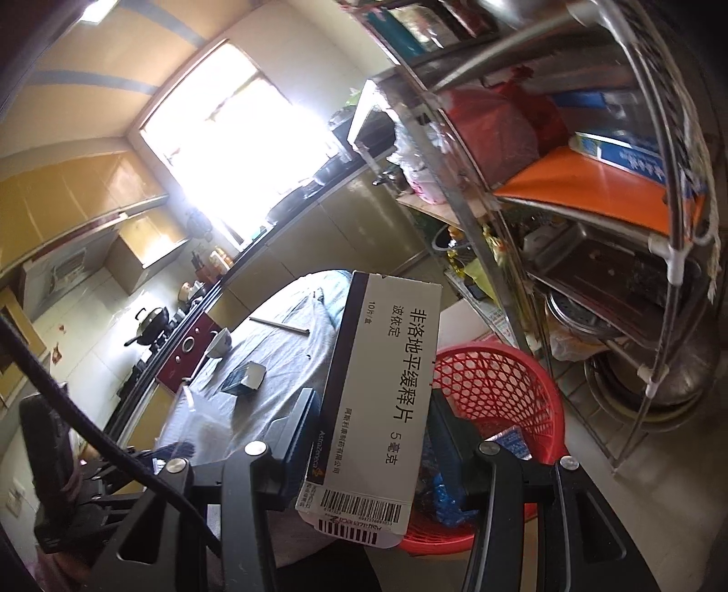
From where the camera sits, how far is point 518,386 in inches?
11.13

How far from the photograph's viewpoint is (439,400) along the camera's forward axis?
4.16 inches

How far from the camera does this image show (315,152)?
1906mm

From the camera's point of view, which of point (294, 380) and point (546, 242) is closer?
point (294, 380)

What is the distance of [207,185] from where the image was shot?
1.90m

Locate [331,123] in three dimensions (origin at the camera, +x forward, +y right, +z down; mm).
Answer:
(1492, -238, -1295)

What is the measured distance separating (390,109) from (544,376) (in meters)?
0.42

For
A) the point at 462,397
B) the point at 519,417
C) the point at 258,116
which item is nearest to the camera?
the point at 519,417

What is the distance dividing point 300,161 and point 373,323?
2.27 meters

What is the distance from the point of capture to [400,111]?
13.47 inches

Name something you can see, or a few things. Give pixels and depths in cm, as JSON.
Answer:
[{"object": "white medicine box", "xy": [382, 401], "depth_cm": 10.7}, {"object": "red basket", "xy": [510, 387], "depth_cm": 30.0}]

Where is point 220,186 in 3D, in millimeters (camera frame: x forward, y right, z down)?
(1933, -1250, -1139)

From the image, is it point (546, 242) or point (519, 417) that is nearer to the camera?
point (519, 417)

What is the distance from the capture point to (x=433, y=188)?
578mm

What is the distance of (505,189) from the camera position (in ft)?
1.09

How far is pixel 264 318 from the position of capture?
0.80 meters

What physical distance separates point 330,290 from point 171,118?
8.360ft

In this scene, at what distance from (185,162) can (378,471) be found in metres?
2.70
